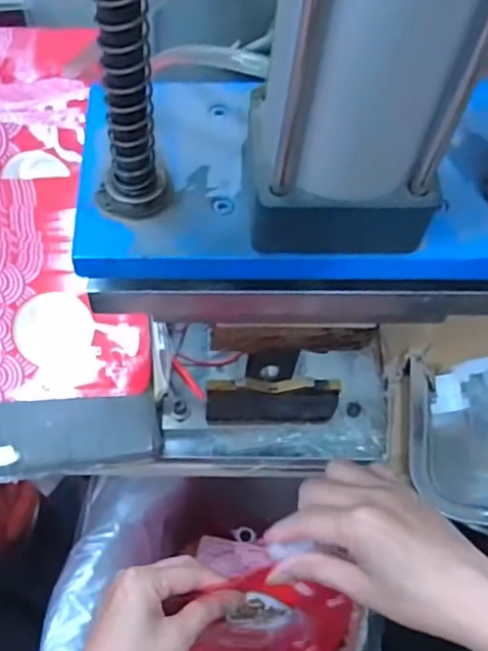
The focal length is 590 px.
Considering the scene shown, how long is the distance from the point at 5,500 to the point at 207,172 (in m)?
0.582

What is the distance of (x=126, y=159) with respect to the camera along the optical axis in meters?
0.266

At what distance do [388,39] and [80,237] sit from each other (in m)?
0.141

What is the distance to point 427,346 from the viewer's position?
1.618 feet

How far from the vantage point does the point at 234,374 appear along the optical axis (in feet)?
1.730

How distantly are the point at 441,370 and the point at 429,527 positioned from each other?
0.605ft

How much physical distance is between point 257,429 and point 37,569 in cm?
41.8

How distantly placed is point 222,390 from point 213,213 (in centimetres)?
18.4

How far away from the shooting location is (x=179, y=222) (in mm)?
283

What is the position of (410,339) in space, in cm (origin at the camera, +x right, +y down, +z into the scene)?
(13.1, 1.8, 50.1)

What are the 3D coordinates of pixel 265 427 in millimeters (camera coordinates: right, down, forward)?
(16, 87, 480)

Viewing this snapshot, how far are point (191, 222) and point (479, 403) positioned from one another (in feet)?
1.079

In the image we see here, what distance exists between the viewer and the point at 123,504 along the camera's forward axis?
536mm

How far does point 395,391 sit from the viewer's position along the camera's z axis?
19.84 inches

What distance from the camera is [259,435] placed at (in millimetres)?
479

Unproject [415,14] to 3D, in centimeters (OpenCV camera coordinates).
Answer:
(5.1, -9.3, 21.2)

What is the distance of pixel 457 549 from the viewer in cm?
33.2

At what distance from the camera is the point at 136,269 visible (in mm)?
270
